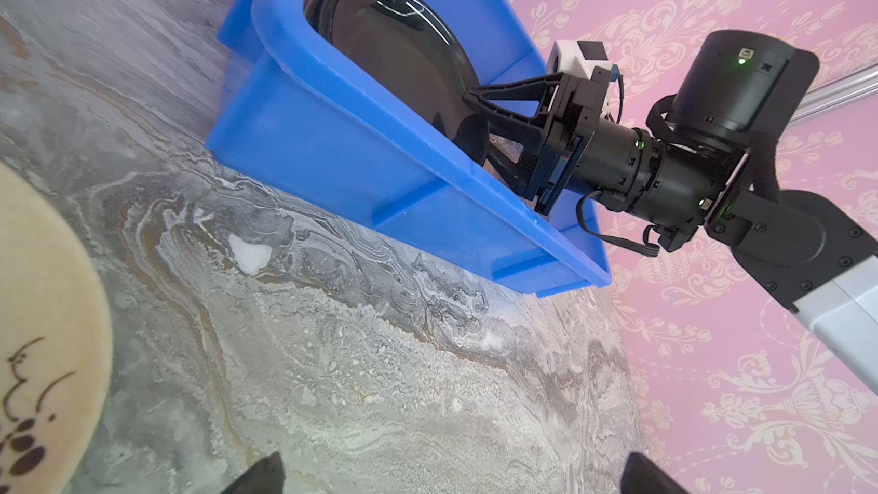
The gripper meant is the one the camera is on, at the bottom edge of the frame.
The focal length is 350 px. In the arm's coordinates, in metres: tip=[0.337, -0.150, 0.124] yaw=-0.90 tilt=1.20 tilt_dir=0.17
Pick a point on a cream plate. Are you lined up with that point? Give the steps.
Cream plate: pixel (39, 254)
Going straight down, the gripper lands at: (259, 472)
Error right in the picture ≈ -0.094 m
Error up in the picture ≈ 0.059 m
Picture right, in the arm's axes = (cos(yaw), sin(yaw)) = (cos(-0.90), sin(-0.90)) = (0.622, -0.783)
Picture up, in the arm's axes = (-sin(yaw), cos(yaw)) = (0.783, 0.622)
Move = error right × picture right + error up × picture up = -0.094 × (0.622, -0.783) + 0.059 × (0.783, 0.622) = (-0.012, 0.110) m
Goal = tip + move = (0.337, -0.150) + (-0.012, 0.110) = (0.325, -0.040) m
Length of the move = √((-0.012)² + 0.110²) = 0.111 m
Lined up (within 0.02 m)? 0.111 ≥ 0.02, so no
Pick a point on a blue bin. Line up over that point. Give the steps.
Blue bin: pixel (312, 128)
Going straight down, the gripper lands at: (259, 472)
Error right in the picture ≈ -0.039 m (measured parallel to the ground, though from here the point appears right of the landing spot)
Error up in the picture ≈ 0.127 m
Picture right, in the arm's axes = (cos(yaw), sin(yaw)) = (cos(-0.90), sin(-0.90)) = (0.622, -0.783)
Picture up, in the arm's axes = (-sin(yaw), cos(yaw)) = (0.783, 0.622)
Move = error right × picture right + error up × picture up = -0.039 × (0.622, -0.783) + 0.127 × (0.783, 0.622) = (0.075, 0.110) m
Goal = tip + move = (0.337, -0.150) + (0.075, 0.110) = (0.412, -0.040) m
Length of the move = √(0.075² + 0.110²) = 0.133 m
Lined up before the move (within 0.02 m)? 0.133 ≥ 0.02, so no
